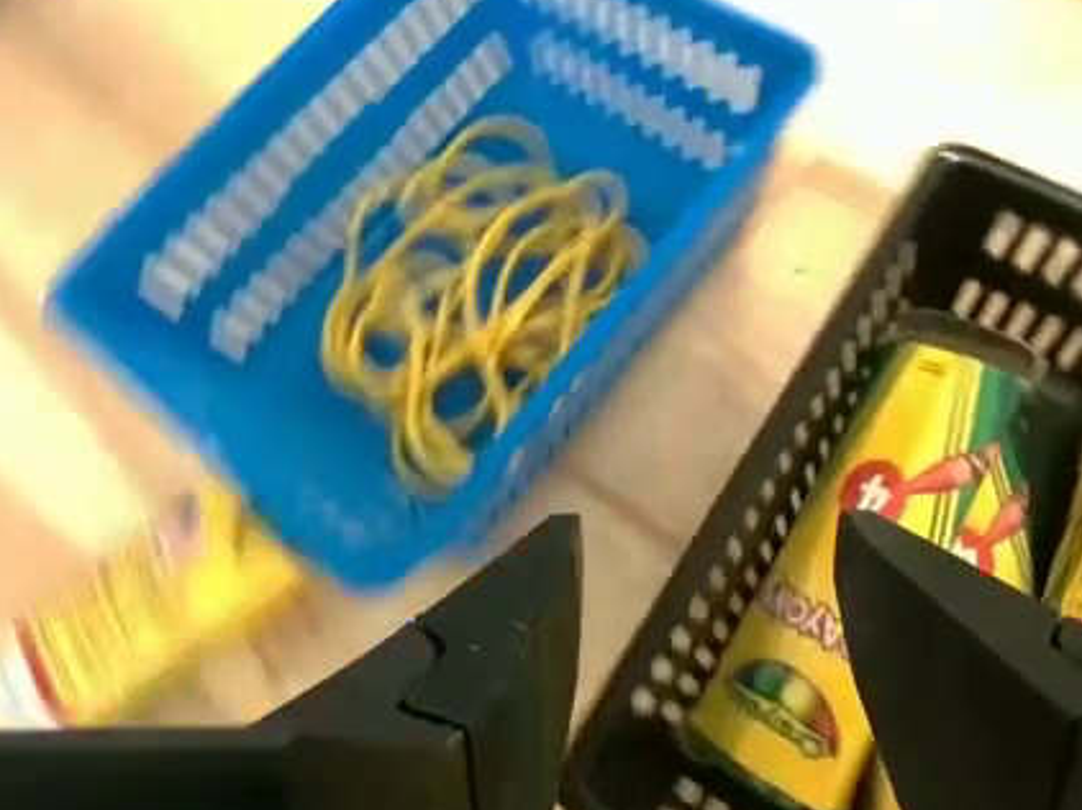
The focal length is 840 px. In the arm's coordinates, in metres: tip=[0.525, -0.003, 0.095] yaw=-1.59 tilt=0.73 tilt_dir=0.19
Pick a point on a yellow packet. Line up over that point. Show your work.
Yellow packet: at (198, 578)
Spot straight below the gripper: (758, 625)
Gap right in the picture ≈ -0.132 m
Gap up in the picture ≈ 0.011 m
Picture right, in the arm's axes = (cos(yaw), sin(yaw)) = (cos(-1.59), sin(-1.59)) = (-0.019, -1.000)
Picture up, in the arm's axes = (-sin(yaw), cos(yaw)) = (1.000, -0.019)
Move = gap right · picture right + gap up · picture up = -0.132 · (-0.019, -1.000) + 0.011 · (1.000, -0.019) = (0.014, 0.132) m
Goal = tip + move = (0.525, -0.003) + (0.014, 0.132) = (0.539, 0.129) m
Distance to move = √(0.014² + 0.132²) = 0.133 m
Lined up to begin with (within 0.02 m)? 0.133 ≥ 0.02, so no
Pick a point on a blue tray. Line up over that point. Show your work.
Blue tray: at (585, 47)
Spot straight below the gripper: (758, 625)
Gap right in the picture ≈ -0.041 m
Gap up in the picture ≈ 0.158 m
Picture right, in the arm's axes = (cos(yaw), sin(yaw)) = (cos(-1.59), sin(-1.59)) = (-0.019, -1.000)
Picture up, in the arm's axes = (-sin(yaw), cos(yaw)) = (1.000, -0.019)
Move = gap right · picture right + gap up · picture up = -0.041 · (-0.019, -1.000) + 0.158 · (1.000, -0.019) = (0.159, 0.038) m
Goal = tip + move = (0.525, -0.003) + (0.159, 0.038) = (0.684, 0.035) m
Distance to move = √(0.159² + 0.038²) = 0.163 m
Lined up to begin with (within 0.02 m)? 0.163 ≥ 0.02, so no
